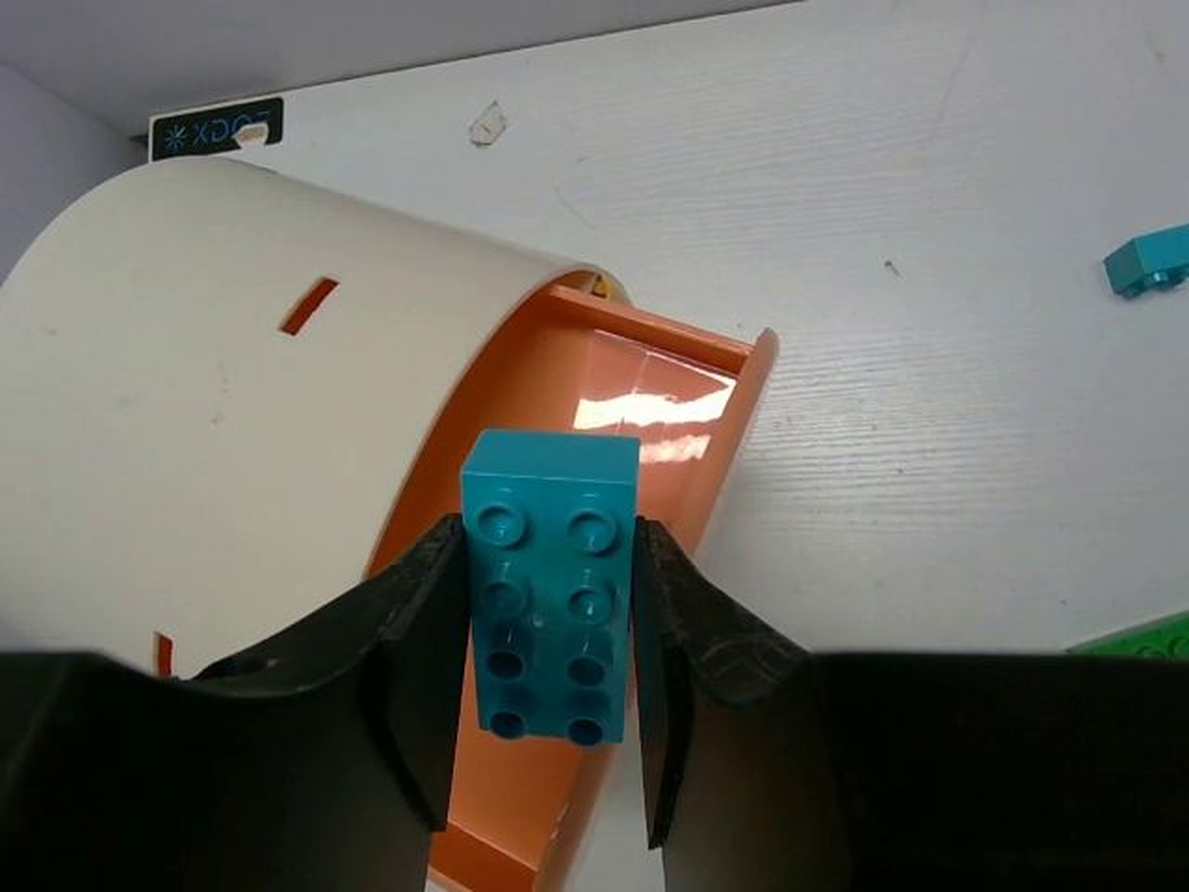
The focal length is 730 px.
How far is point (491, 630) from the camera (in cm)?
14.4
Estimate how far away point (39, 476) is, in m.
0.225
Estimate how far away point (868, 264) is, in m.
0.414
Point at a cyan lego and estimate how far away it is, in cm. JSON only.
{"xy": [547, 497], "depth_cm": 13.3}
